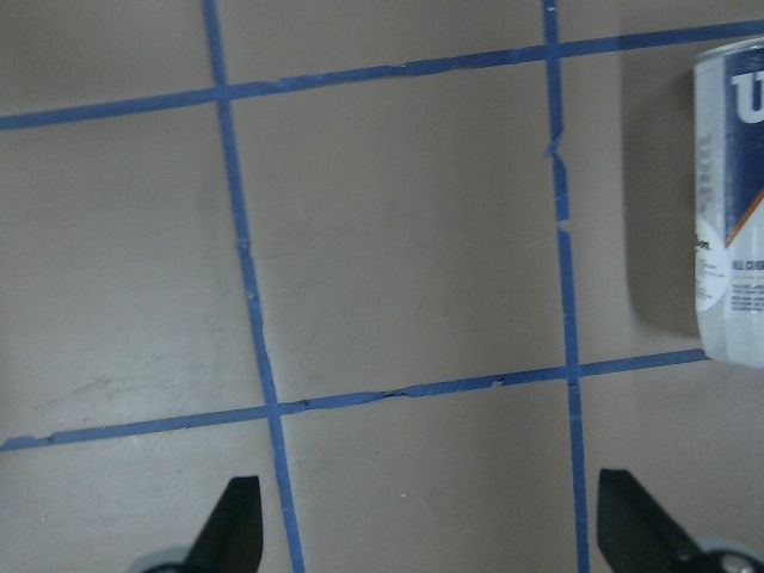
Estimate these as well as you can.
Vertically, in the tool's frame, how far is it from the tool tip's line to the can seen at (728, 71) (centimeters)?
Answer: up: 17.6
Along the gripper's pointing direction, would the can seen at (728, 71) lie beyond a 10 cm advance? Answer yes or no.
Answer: Yes
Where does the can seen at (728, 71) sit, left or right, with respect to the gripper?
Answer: right
